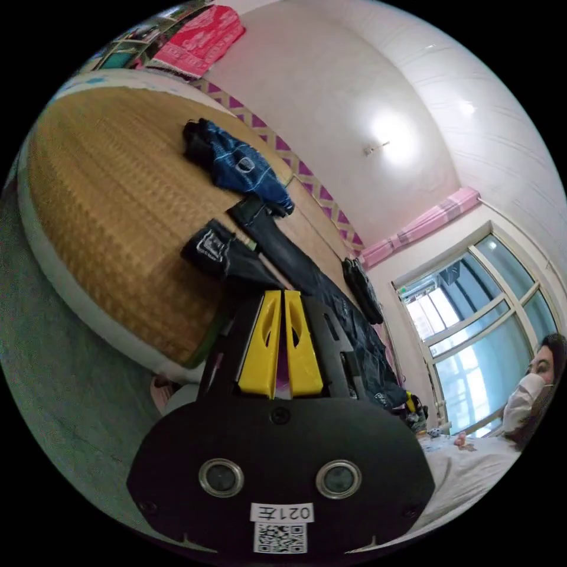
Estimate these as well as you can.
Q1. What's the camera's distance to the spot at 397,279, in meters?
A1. 1.991 meters

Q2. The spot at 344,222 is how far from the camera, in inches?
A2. 95.8 inches

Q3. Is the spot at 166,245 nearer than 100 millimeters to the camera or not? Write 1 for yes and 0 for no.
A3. 0

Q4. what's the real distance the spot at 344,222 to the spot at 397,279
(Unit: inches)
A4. 46.4 inches

